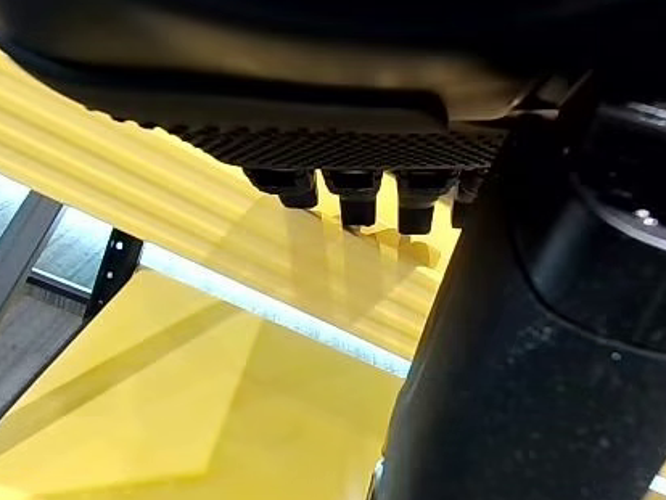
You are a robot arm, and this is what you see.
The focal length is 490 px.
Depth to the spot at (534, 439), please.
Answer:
6.5 cm
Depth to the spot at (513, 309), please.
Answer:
6.2 cm
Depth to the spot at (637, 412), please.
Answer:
6.0 cm
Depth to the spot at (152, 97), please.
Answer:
6.8 cm
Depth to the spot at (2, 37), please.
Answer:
7.2 cm
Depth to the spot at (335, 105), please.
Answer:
6.5 cm
